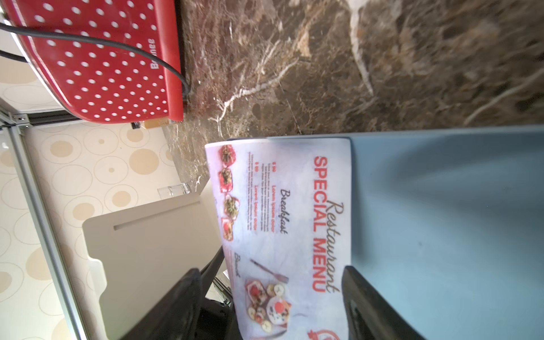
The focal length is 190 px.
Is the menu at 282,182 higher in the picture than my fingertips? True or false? True.
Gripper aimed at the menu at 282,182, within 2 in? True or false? true
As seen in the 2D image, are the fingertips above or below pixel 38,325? Above.
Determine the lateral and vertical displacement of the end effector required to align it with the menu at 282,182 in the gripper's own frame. 0.01 m right, then 0.02 m up.
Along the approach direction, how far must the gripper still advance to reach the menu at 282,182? 0.05 m.
